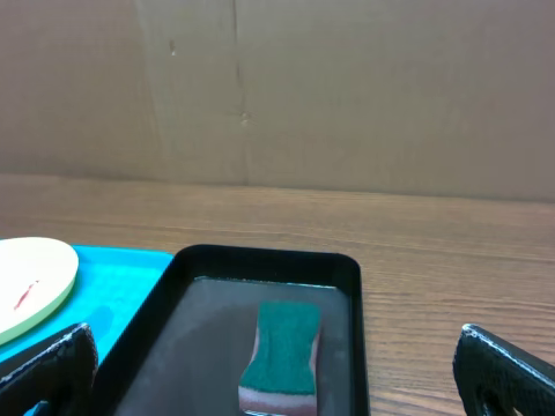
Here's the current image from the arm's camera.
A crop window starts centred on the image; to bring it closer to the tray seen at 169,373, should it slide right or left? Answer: left
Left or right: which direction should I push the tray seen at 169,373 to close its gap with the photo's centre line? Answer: right
